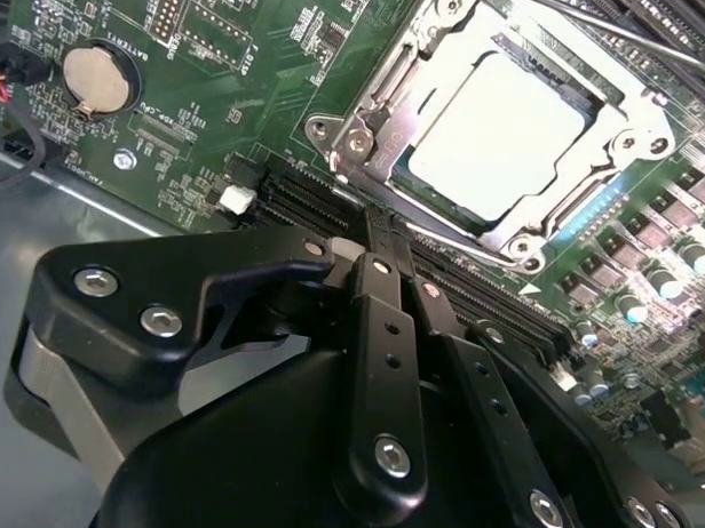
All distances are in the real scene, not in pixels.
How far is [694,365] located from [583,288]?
0.255 ft

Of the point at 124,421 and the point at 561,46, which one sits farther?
the point at 561,46

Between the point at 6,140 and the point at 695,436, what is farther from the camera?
the point at 695,436

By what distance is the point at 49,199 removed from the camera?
0.15 metres

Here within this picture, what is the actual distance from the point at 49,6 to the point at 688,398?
11.37 inches

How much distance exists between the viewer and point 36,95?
14.5cm

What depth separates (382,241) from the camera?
138mm

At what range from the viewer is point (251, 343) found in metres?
0.10

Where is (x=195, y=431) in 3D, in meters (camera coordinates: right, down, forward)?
(-0.021, 0.022, 0.060)

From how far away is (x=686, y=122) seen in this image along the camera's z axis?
141 mm

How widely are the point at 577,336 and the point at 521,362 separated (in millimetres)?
93

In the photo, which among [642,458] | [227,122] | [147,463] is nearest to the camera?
[147,463]

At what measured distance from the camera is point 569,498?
8.8 cm

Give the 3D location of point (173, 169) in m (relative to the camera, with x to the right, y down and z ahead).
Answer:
(-0.063, -0.033, 0.158)

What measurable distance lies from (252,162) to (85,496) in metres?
0.21

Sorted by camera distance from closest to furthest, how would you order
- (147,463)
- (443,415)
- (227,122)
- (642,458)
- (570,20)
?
(147,463) < (443,415) < (570,20) < (227,122) < (642,458)

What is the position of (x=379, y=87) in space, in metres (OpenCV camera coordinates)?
(0.008, -0.052, 0.134)

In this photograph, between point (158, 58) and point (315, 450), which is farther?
point (158, 58)

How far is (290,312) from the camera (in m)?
0.11

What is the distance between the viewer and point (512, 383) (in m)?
0.11

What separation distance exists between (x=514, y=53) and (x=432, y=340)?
86 millimetres

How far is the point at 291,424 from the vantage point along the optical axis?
69 millimetres

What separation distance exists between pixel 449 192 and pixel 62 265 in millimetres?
113
